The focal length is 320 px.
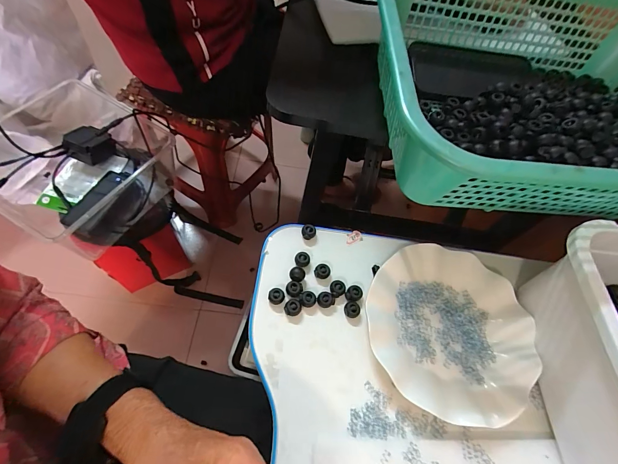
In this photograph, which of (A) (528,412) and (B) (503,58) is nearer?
(A) (528,412)

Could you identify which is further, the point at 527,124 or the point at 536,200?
the point at 527,124

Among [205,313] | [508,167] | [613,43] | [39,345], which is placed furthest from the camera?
[205,313]

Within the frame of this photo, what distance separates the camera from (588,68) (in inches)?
17.26

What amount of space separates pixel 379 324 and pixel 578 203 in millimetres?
221

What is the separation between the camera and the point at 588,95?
40.2 centimetres

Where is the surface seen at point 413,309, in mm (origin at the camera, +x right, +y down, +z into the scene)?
(119, 88, 360)

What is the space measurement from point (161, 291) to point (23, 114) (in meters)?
0.839

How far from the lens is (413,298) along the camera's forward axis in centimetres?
36.5

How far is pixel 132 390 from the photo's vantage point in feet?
0.850

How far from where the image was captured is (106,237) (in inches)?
26.89

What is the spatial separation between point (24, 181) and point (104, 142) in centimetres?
47.4

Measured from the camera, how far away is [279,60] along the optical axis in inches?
17.42

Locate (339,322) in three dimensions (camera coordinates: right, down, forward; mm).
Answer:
(34, 101, 351)

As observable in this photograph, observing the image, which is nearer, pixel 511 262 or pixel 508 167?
pixel 508 167

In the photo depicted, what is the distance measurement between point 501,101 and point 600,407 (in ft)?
1.049

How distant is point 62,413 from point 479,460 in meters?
0.365

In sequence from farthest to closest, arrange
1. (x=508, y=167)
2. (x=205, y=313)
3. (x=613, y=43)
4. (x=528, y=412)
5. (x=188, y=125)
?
(x=205, y=313), (x=188, y=125), (x=613, y=43), (x=528, y=412), (x=508, y=167)

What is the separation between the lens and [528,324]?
35.4cm

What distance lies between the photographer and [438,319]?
358 mm

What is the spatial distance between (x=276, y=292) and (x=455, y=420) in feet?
0.691

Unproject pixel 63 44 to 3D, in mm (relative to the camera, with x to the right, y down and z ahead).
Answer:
(-839, -641, 1084)

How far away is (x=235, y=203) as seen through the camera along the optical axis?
103.1 centimetres
